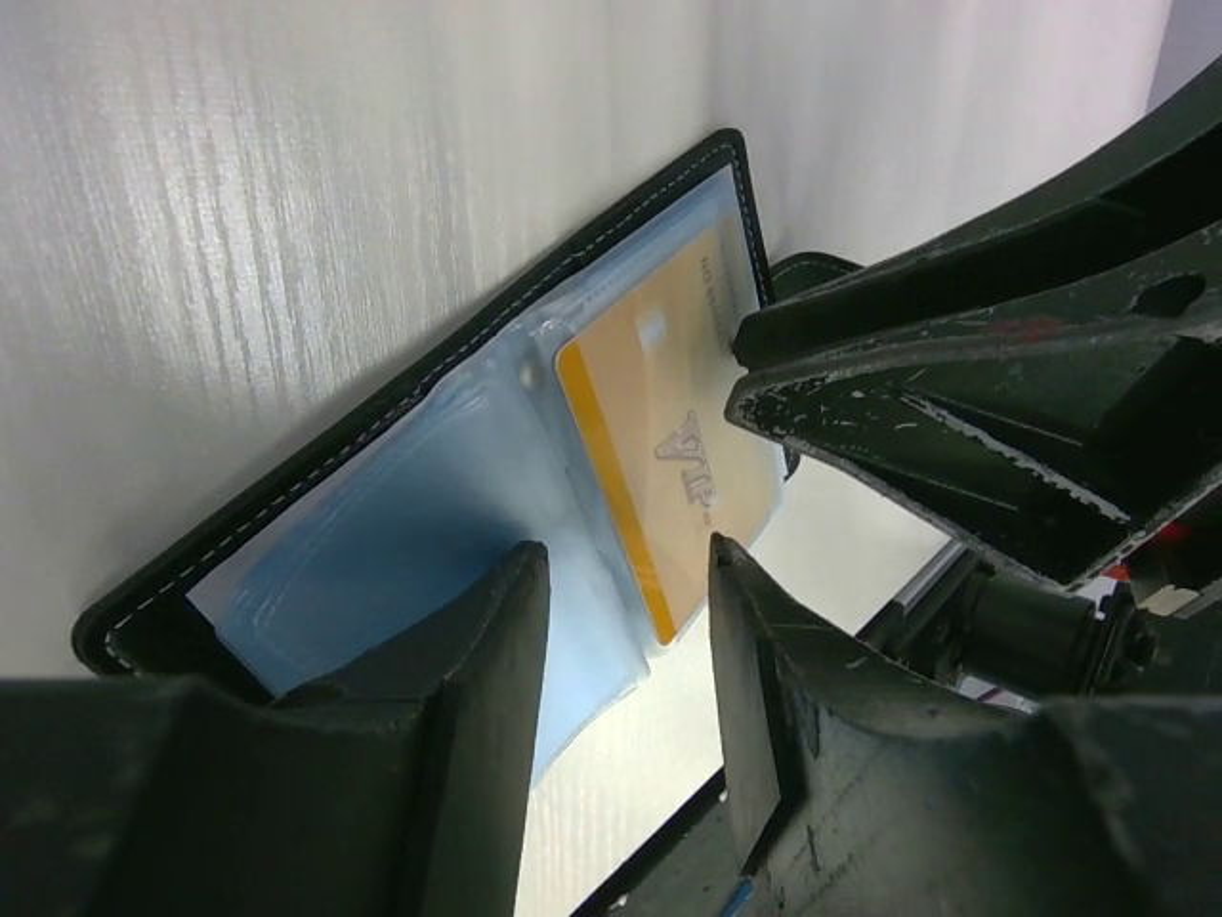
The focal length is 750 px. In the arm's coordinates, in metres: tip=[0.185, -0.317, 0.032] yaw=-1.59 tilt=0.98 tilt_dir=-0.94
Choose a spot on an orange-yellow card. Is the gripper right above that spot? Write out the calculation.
Orange-yellow card: at (646, 373)
Going straight down, the gripper lands at: (581, 538)
Offset right in the picture ~ 0.019 m
Offset up in the picture ~ 0.031 m
Picture right, in the arm's axes = (cos(yaw), sin(yaw)) = (cos(-1.59), sin(-1.59)) = (-0.019, -1.000)
Picture up, in the arm's axes = (-sin(yaw), cos(yaw)) = (1.000, -0.019)
Move = offset right * picture right + offset up * picture up = 0.019 * (-0.019, -1.000) + 0.031 * (1.000, -0.019) = (0.031, -0.020) m
New position = tip + move = (0.185, -0.317) + (0.031, -0.020) = (0.216, -0.337) m
Length of the move = sqrt(0.031**2 + (-0.020)**2) = 0.037 m
Lined up (within 0.02 m)? 0.037 >= 0.02, so no
